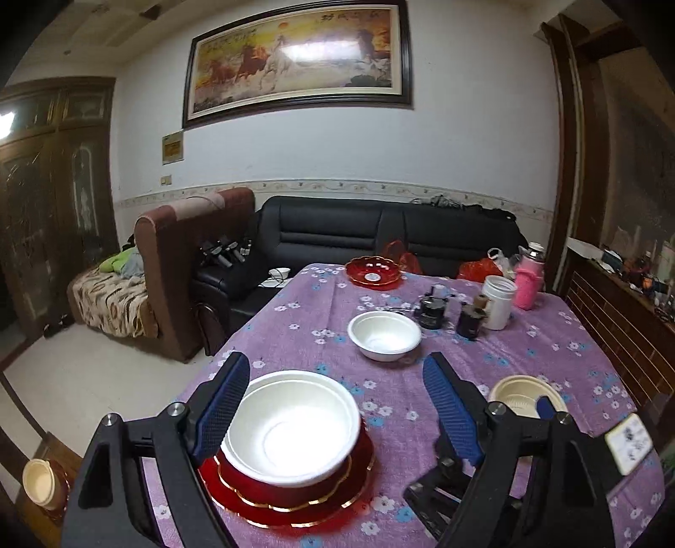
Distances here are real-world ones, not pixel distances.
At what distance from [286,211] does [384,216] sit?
63.6 cm

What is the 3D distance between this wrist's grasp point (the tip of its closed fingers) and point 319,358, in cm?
32.7

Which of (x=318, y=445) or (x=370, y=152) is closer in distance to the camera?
(x=318, y=445)

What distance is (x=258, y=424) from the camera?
270mm

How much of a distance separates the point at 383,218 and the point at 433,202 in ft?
1.305

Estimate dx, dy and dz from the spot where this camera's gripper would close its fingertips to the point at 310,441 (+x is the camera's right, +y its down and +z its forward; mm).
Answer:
(-30, 144, 125)

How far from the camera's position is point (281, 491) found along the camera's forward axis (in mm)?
206

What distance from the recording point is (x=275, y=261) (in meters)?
1.628

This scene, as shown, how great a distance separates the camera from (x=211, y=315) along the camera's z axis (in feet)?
4.346

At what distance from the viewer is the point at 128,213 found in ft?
7.185

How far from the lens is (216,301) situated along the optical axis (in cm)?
128.0

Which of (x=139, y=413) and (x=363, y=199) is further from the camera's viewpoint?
(x=363, y=199)

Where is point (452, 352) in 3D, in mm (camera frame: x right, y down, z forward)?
(224, 132, 455)

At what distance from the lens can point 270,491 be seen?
0.204m

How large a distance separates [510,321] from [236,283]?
1246 mm

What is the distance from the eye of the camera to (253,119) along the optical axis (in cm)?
161.9

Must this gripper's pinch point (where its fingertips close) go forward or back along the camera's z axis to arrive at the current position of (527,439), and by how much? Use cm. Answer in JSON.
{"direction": "back", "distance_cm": 7.2}

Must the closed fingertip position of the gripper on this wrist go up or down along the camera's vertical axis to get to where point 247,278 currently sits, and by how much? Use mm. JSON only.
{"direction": "up", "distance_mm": 68}

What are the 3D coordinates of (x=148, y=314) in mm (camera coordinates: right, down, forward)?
(-1092, 174, 1212)

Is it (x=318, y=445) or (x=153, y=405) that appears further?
(x=153, y=405)

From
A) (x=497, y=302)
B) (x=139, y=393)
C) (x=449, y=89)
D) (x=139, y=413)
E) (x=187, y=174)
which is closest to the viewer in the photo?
(x=497, y=302)

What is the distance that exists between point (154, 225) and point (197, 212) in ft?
0.995

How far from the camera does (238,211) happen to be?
1.641 meters

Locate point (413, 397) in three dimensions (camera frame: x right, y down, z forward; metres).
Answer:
(0.119, 0.176, 0.363)

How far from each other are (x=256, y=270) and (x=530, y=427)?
5.043ft

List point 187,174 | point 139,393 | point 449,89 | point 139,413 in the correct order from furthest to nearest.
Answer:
point 187,174 > point 449,89 > point 139,393 > point 139,413

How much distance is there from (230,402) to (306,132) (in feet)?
6.224
